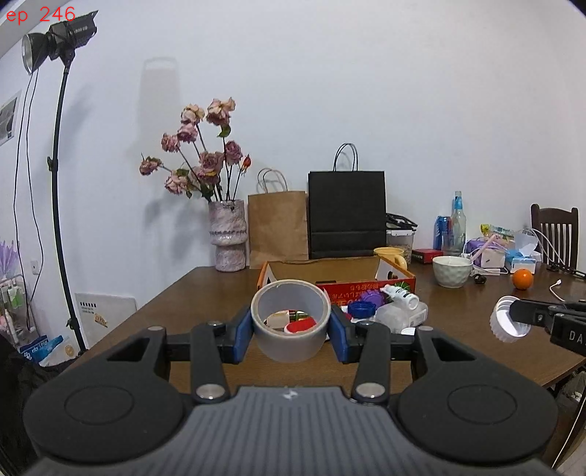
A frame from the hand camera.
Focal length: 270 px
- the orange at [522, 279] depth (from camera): 54 centimeters
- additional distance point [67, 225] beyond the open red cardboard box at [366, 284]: 50 centimeters
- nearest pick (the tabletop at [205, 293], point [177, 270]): The tabletop at [205, 293]
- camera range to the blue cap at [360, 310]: 48 centimeters
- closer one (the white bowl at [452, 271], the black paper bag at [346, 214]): The white bowl
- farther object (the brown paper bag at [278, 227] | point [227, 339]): The brown paper bag at [278, 227]
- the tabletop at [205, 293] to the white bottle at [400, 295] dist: 50 centimeters
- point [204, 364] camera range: 7 centimeters
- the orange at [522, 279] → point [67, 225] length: 183 centimeters
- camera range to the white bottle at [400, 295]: 46 centimeters
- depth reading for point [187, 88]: 92 centimeters
